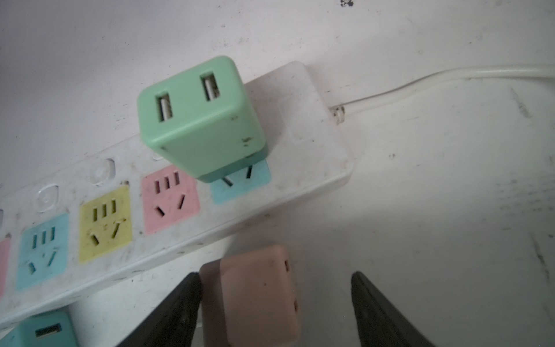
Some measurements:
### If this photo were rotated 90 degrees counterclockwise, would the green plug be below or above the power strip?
above

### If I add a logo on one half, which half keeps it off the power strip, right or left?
right

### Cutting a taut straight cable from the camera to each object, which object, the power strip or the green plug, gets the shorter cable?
the green plug

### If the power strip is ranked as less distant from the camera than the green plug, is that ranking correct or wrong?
wrong

